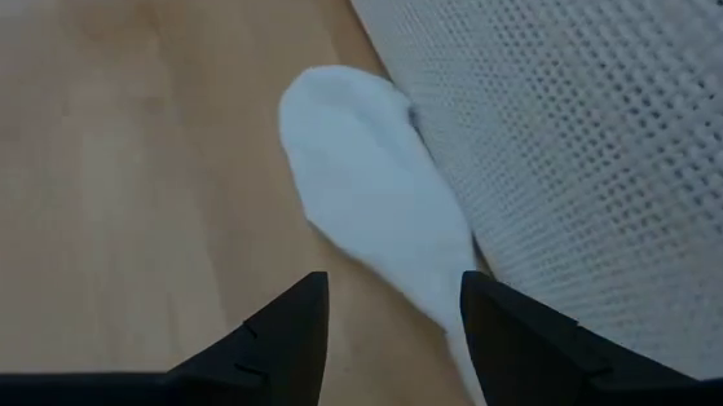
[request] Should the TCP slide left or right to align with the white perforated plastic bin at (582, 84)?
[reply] right
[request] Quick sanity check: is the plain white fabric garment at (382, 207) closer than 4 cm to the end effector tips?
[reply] no
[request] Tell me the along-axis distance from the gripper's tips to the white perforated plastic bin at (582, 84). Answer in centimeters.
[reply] approx. 3.3 cm
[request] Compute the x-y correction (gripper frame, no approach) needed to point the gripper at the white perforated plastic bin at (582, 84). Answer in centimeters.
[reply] right by 5.5 cm and up by 4.9 cm
